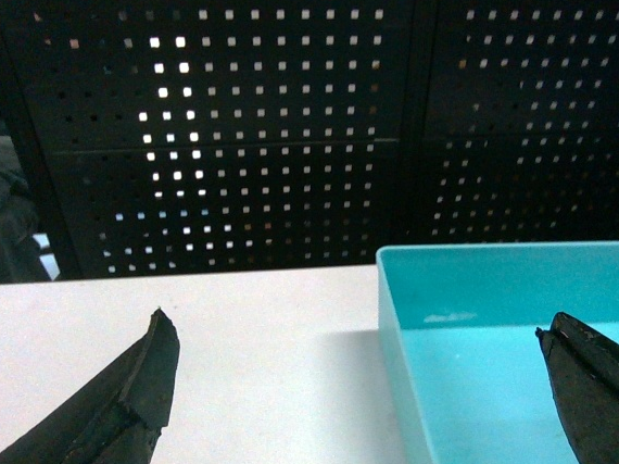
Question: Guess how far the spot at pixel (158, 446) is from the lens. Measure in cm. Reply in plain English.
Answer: Roughly 35.1 centimeters from the viewpoint.

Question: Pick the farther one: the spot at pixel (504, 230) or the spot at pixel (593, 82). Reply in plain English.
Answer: The spot at pixel (504, 230), I'd say.

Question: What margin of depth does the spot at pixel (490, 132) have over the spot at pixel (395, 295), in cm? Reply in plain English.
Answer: Looks like 32.0 centimeters.

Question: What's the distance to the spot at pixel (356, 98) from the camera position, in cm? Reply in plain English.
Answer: Around 69.9 centimeters.

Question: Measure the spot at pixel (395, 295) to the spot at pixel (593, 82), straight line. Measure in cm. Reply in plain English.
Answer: About 58.9 centimeters apart.

